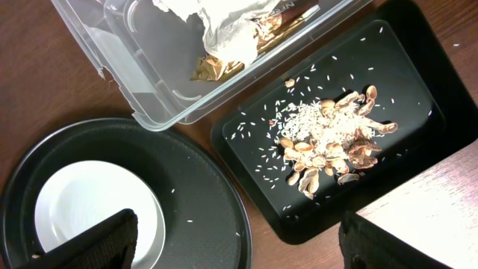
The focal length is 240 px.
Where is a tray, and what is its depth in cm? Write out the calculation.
Location: (412, 75)
Edge pixels: (250, 195), (447, 59)
Size in pixels = √((447 − 250)² + (195 − 59)²) = 239 px
Actual size ≈ 28.3 cm
Distance = focal length × actual size ÷ size in pixels = 240 × 28.3 ÷ 239 = 28.4 cm
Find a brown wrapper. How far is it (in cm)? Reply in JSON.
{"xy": [278, 25], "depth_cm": 27.9}
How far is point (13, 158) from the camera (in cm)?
35.2
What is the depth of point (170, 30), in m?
0.312
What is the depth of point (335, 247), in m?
0.340
